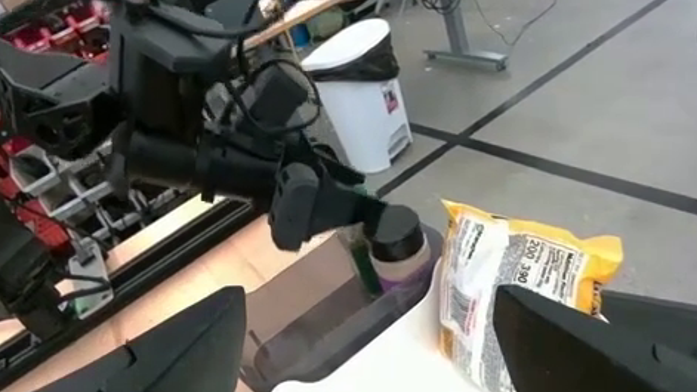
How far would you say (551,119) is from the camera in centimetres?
228.6

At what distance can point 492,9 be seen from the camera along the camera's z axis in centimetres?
375.9

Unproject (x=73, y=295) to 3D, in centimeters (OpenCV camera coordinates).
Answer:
(-36.9, 13.3, 61.1)

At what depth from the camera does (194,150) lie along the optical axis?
0.35 meters

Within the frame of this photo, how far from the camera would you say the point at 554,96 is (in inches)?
95.89

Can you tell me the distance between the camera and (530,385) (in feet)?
0.30

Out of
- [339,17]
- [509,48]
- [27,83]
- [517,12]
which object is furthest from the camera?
[339,17]

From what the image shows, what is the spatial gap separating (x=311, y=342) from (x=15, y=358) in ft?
1.34

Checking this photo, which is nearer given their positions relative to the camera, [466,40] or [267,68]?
[267,68]

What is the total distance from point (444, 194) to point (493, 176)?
0.715ft

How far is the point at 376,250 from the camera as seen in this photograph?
383mm

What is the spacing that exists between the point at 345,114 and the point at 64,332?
179.3 centimetres

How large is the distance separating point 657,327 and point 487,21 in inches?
128.45

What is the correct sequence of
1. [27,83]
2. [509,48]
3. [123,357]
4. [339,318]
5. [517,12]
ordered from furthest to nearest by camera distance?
[517,12]
[509,48]
[339,318]
[27,83]
[123,357]

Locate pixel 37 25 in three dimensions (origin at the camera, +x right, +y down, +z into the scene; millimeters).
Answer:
(-1232, -674, 1848)

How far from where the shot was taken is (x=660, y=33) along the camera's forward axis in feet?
8.44

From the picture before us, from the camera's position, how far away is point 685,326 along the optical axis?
0.73 m

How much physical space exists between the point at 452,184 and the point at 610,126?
69.6cm

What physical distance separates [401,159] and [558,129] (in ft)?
2.37

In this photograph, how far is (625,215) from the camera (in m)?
1.64

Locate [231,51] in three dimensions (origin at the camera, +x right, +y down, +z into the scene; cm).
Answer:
(-7.8, -9.6, 31.9)

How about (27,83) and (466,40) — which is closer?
(27,83)

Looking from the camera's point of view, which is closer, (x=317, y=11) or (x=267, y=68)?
(x=267, y=68)
